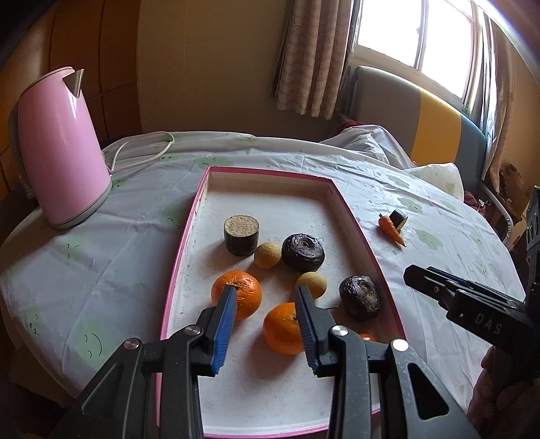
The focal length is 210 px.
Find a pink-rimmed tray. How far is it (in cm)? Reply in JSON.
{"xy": [263, 393], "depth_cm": 12.0}
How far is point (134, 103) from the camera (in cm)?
109.8
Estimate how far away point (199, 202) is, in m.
0.234
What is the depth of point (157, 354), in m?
0.065
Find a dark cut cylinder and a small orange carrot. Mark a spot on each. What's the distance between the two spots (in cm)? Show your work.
Dark cut cylinder: at (240, 229), depth ≈ 19.9 cm
Small orange carrot: at (387, 226), depth ≈ 26.8 cm
Gap across the image ≈ 20.3 cm
Depth gap = 26.8 - 19.9 = 6.9 cm
Straight-line distance = √(gap across the image² + depth gap²) = √(20.3² + 6.9²) = 21.4 cm
